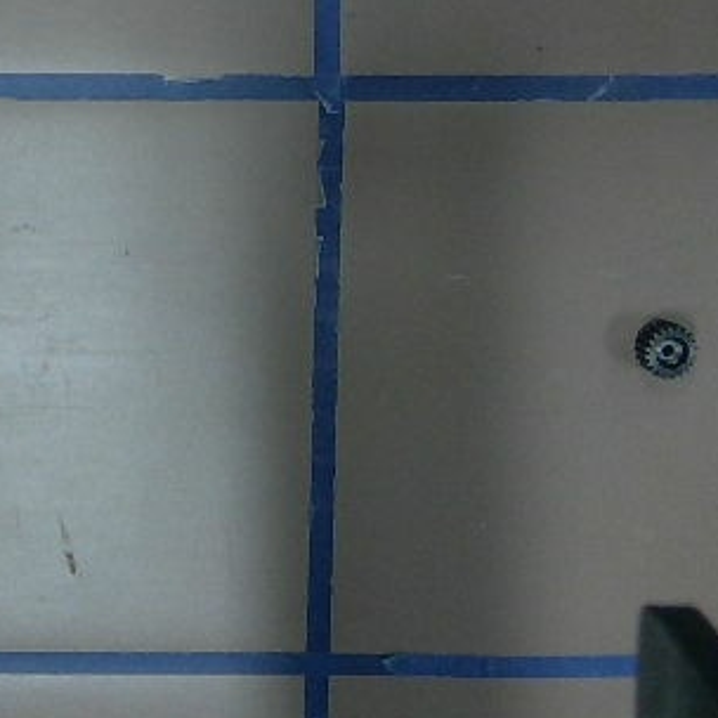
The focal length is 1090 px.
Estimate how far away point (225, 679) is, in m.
0.462
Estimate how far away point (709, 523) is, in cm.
44.8
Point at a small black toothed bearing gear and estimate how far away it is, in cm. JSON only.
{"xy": [664, 343], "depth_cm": 42.7}
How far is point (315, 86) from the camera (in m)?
0.419
